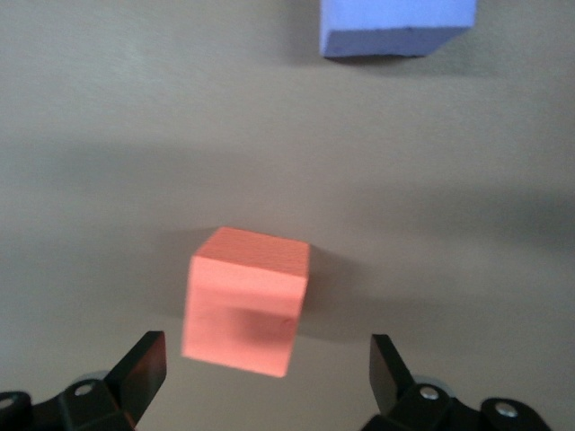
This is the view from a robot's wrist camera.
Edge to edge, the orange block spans 5.9 centimeters.
